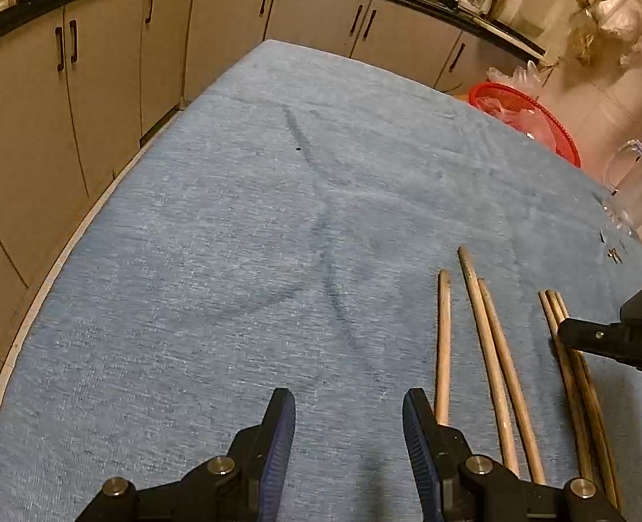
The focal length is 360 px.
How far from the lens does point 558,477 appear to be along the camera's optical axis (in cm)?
15.3

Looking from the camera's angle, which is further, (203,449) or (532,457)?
(532,457)

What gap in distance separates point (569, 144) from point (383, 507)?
38.42 inches

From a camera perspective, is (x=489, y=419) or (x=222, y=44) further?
(x=222, y=44)

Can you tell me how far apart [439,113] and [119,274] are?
41.4 cm

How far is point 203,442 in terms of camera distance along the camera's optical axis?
0.434 ft

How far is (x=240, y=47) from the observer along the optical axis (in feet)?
4.29

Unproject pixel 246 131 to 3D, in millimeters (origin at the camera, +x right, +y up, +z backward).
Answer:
(-62, 108, -279)

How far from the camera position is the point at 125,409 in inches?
5.15

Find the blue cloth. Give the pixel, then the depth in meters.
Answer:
(230, 258), 0.197 meters

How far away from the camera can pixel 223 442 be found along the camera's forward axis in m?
0.13

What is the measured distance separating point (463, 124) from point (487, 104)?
361 millimetres

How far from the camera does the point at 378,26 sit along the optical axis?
1.16m

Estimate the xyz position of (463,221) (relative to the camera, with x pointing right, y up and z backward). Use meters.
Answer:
(0.118, 0.035, -0.279)

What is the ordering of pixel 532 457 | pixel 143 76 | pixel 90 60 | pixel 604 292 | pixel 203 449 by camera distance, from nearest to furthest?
pixel 203 449, pixel 532 457, pixel 604 292, pixel 90 60, pixel 143 76

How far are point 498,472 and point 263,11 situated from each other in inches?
61.49

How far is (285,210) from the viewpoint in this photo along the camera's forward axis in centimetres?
23.1

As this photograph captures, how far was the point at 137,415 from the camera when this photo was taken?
0.430 feet
